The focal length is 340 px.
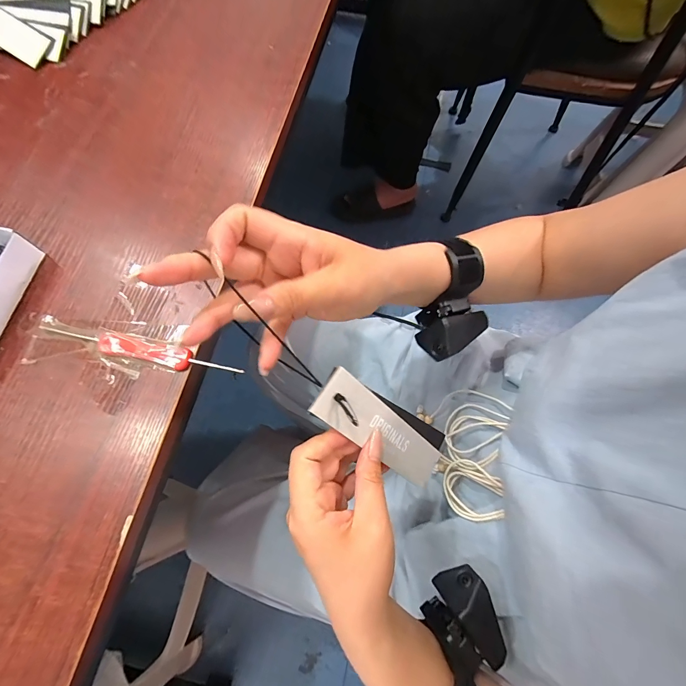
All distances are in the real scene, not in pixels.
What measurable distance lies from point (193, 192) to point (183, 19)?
0.25 metres

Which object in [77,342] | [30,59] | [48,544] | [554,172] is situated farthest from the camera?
[554,172]

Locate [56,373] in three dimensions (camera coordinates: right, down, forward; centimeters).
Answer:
(-19.9, 2.1, 23.5)

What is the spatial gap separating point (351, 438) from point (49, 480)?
0.626 ft

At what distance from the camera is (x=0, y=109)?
0.32m

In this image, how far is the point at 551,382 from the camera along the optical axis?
22.4 cm

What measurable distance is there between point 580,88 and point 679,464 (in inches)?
35.61

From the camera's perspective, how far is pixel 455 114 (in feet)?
4.39

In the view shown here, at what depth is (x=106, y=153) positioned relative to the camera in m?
0.30

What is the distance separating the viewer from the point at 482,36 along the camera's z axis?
681 mm

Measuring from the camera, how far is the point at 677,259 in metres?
0.18

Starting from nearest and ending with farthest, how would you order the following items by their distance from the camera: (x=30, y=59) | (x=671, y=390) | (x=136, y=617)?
(x=671, y=390), (x=30, y=59), (x=136, y=617)

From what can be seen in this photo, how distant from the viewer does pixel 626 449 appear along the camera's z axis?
7.58 inches

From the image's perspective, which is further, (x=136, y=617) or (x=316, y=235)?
(x=136, y=617)

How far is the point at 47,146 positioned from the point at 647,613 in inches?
20.71

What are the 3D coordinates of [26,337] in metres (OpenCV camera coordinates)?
(-0.227, -0.004, 0.242)

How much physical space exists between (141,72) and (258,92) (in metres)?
0.12

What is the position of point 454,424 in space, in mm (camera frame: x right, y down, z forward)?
(113, 83, 344)

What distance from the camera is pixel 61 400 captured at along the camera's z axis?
0.23 metres

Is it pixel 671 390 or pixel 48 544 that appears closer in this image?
pixel 671 390

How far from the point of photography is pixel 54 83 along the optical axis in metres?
0.33

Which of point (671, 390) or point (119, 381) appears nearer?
point (671, 390)

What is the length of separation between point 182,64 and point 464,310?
37.9 centimetres
